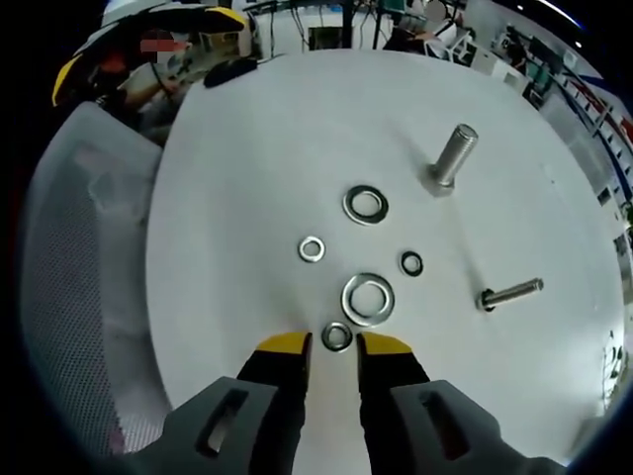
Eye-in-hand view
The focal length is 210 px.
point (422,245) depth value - 14 cm
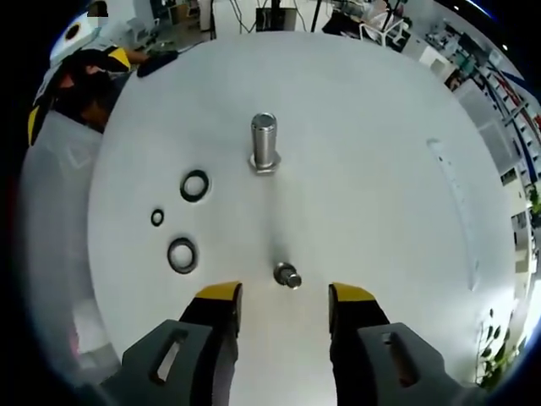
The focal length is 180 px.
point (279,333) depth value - 13 cm
